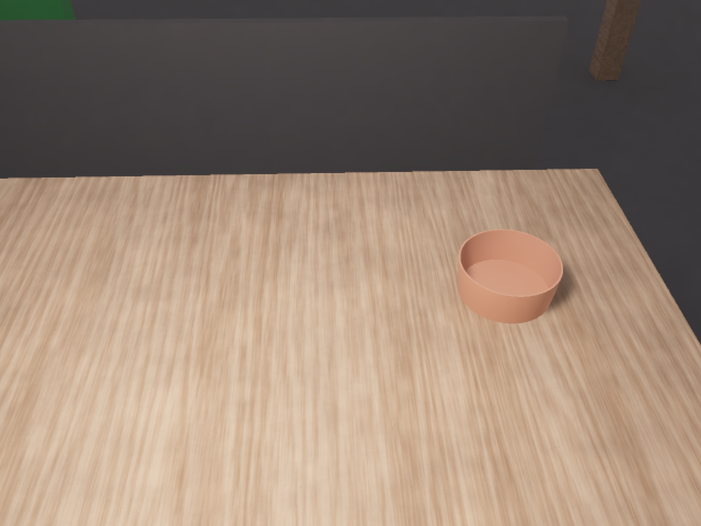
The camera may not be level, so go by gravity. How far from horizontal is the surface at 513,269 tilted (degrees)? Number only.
0

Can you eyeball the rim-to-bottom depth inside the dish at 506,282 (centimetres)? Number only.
4.1

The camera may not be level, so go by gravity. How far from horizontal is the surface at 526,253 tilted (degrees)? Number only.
84

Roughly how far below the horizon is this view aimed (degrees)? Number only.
41

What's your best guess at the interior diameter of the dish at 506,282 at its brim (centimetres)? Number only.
10.8

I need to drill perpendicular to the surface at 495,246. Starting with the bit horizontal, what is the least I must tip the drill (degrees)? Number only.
6

